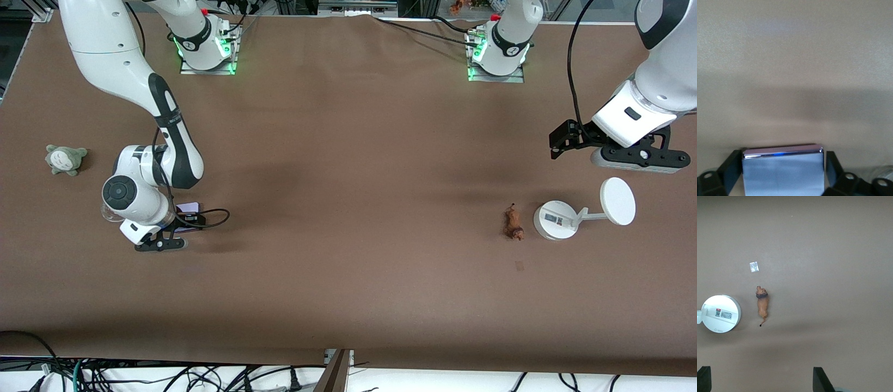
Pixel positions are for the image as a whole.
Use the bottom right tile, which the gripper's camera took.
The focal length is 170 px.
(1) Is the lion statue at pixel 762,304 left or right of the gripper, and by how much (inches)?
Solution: left 0.9 inches
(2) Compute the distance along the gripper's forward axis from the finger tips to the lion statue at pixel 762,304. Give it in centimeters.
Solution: 34.5 centimeters
